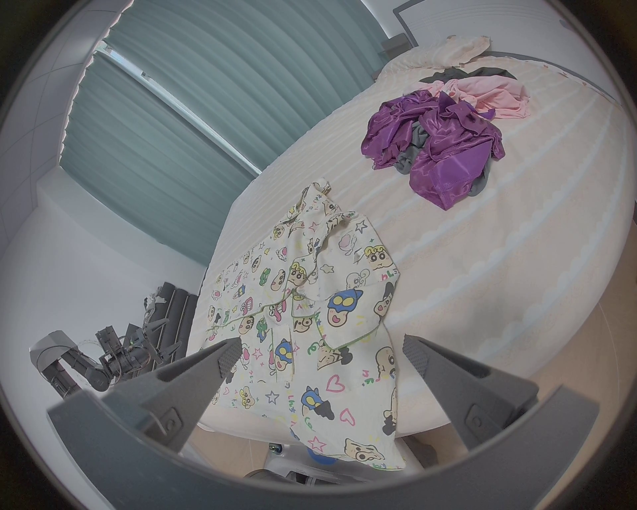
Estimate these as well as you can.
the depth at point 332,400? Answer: 164 mm.
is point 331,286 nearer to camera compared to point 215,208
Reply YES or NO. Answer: YES.
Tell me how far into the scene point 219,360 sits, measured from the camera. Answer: 66 mm.
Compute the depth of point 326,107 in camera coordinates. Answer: 1227 mm.
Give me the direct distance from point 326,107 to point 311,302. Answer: 1687 mm.
